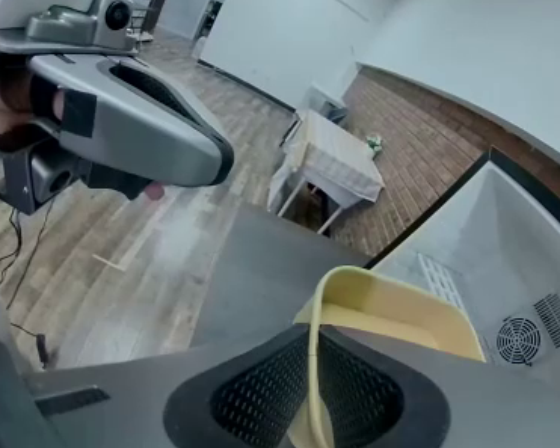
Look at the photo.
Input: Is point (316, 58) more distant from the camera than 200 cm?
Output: Yes.
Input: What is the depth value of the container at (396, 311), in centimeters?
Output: 15.6 cm.
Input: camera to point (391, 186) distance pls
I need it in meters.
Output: 1.300 m.
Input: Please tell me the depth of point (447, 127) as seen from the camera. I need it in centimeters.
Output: 99.4 cm.
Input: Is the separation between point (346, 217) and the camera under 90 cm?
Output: No.
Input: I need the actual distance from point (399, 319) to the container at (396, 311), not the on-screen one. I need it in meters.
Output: 0.012 m.
